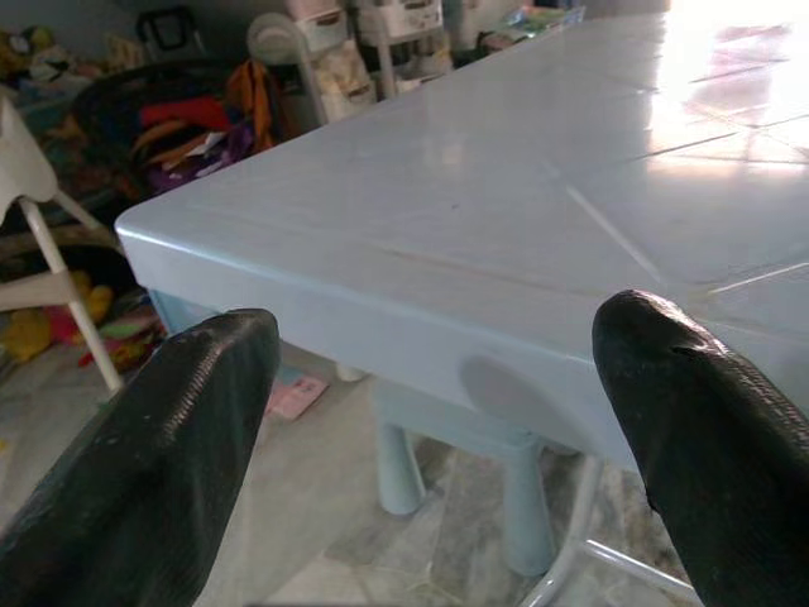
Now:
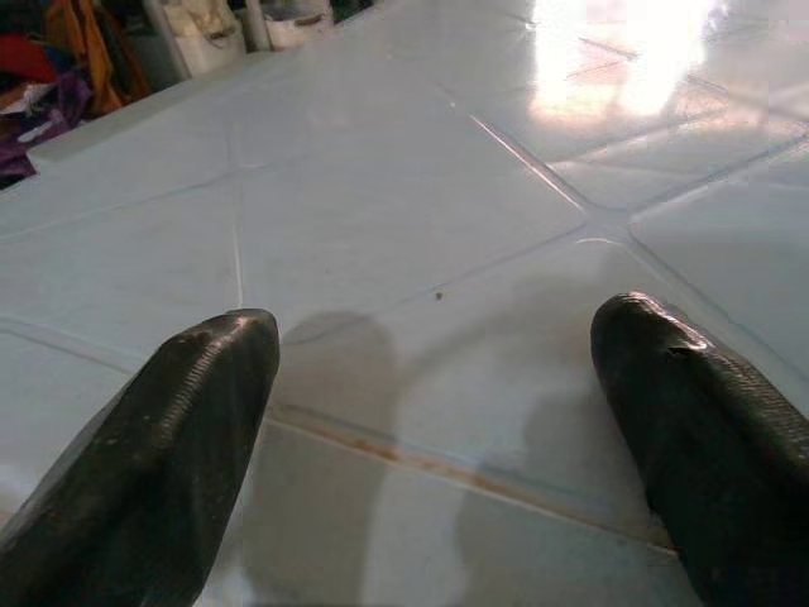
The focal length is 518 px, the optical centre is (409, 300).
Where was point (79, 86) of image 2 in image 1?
[244, 134]
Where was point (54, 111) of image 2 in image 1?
[225, 153]
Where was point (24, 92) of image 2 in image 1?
[206, 139]
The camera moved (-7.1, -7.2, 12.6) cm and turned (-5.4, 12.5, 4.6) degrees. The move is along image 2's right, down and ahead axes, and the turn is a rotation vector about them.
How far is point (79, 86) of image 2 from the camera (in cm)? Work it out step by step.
In image 1: (244, 134)
Lens distortion: small
Without the rotation = (244, 134) rotated by (5.4, -12.5, -4.6) degrees = (81, 78)
Shift in y = 78 - 86 = -8 px, too small to triangulate
Depth ≈ 99.4 cm
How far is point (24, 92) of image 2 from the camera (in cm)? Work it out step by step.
In image 1: (206, 139)
Lens distortion: small
Without the rotation = (206, 139) rotated by (5.4, -12.5, -4.6) degrees = (33, 84)
Shift in x = 33 - 24 = 9 px, too small to triangulate
Depth ≈ 98.8 cm
